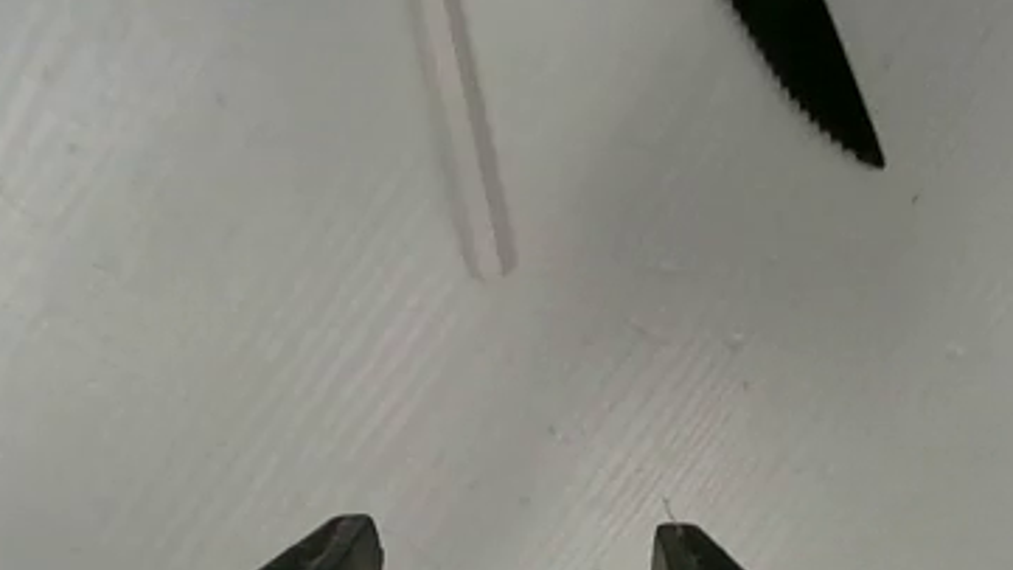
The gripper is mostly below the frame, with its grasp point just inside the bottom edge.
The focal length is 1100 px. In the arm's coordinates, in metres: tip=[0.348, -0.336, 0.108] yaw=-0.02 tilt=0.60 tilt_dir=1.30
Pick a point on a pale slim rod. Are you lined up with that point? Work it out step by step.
Pale slim rod: pixel (439, 7)
Where the gripper would land, going straight down: (462, 382)
Error right in the image: about -0.002 m
Error up in the image: about 0.072 m
Image right, in the arm's axes = (cos(yaw), sin(yaw)) = (cos(-0.02), sin(-0.02)) = (1.000, -0.020)
Image up, in the arm's axes = (-sin(yaw), cos(yaw)) = (0.020, 1.000)
Move = error right * image right + error up * image up = -0.002 * (1.000, -0.020) + 0.072 * (0.020, 1.000) = (-0.001, 0.072) m
Goal = tip + move = (0.348, -0.336) + (-0.001, 0.072) = (0.347, -0.264) m
Length of the move = sqrt((-0.001)^2 + 0.072^2) = 0.072 m
Lined up (within 0.02 m)? 0.072 >= 0.02, so no
